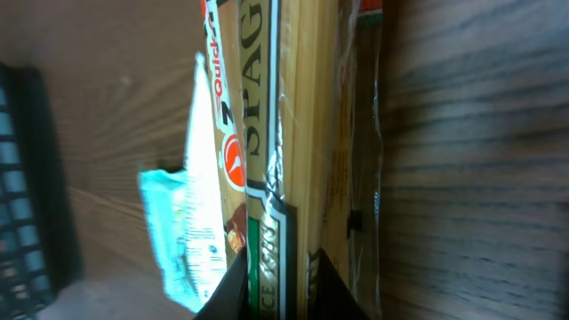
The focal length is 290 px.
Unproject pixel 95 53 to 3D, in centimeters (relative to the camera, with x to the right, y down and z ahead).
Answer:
(-18.4, -10.4, 28.3)

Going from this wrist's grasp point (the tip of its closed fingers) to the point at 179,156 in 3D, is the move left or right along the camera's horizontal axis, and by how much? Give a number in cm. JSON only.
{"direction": "left", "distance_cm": 8.2}

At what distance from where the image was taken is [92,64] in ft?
0.954

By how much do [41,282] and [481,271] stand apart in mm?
498

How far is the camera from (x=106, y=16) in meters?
0.257

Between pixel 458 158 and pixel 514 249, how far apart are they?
40 mm

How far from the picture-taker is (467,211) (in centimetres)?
11.9

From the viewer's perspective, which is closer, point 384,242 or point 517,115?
point 517,115

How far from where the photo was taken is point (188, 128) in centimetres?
21.8

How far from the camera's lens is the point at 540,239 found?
0.349 feet

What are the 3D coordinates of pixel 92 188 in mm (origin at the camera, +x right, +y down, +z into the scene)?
(-234, 36, 352)

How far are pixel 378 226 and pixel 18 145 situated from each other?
0.446 meters

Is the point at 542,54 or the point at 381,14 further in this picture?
the point at 381,14

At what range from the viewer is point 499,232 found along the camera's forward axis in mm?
113

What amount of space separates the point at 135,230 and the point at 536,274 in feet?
1.048

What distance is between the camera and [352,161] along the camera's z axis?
13.2 centimetres

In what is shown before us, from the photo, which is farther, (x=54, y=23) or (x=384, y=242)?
(x=54, y=23)

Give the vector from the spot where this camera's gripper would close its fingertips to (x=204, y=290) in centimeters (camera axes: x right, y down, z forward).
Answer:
(-4.6, 4.3, 7.5)

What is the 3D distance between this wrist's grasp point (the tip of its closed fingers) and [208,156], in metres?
0.074

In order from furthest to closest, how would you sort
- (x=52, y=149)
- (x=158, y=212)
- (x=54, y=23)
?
(x=52, y=149), (x=54, y=23), (x=158, y=212)

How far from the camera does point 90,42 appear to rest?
285 millimetres

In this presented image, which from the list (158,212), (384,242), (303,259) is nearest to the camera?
(303,259)

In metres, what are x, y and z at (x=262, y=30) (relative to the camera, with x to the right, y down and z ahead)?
(-0.004, -0.026, 0.059)

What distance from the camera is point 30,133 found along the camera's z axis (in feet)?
1.235

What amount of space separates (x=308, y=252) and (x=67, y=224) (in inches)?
18.61

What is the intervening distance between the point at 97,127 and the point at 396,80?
0.312m

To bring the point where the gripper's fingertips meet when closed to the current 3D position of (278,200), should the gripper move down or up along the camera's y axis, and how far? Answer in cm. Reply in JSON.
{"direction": "up", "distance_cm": 2.6}
